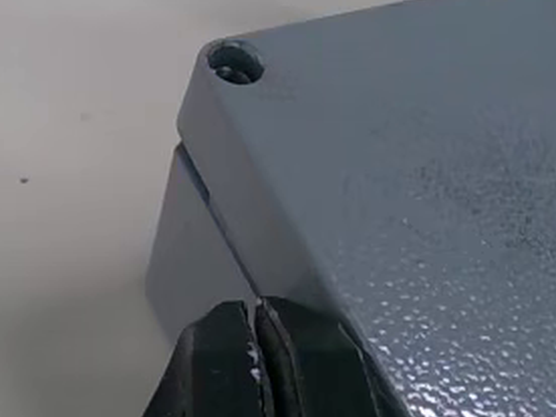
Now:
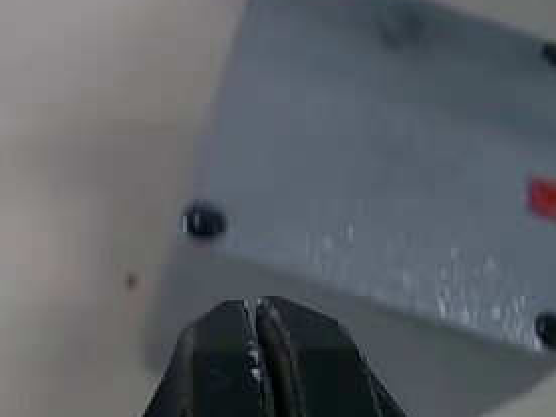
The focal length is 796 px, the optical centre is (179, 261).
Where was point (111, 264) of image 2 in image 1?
hidden
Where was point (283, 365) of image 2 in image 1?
on the gripper
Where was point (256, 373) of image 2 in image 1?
on the gripper
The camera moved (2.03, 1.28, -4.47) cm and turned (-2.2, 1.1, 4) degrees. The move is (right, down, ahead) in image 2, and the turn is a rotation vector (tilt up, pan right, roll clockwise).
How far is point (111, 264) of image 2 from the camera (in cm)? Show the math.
Match in image 1: hidden, so can't triangulate
Depth by eye ≈ 18.5 cm
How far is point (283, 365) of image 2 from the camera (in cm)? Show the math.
Match in image 1: it moves with the camera, so can't triangulate
Depth by eye ≈ 7.5 cm
